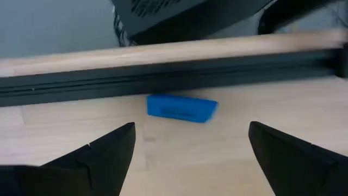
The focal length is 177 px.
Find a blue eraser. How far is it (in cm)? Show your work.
Position in the image: (182, 108)
Opposite edges: (146, 102), (214, 112)
Size in the image = √((214 - 146)² + (112 - 102)²) = 69 px
True size ≈ 5.0 cm
Distance from the camera = focal length × true size / size in the image = 177 × 5.0 / 69 = 12.8 cm
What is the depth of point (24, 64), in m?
0.122
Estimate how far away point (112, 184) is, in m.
0.076
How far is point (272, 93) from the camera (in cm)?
14.2
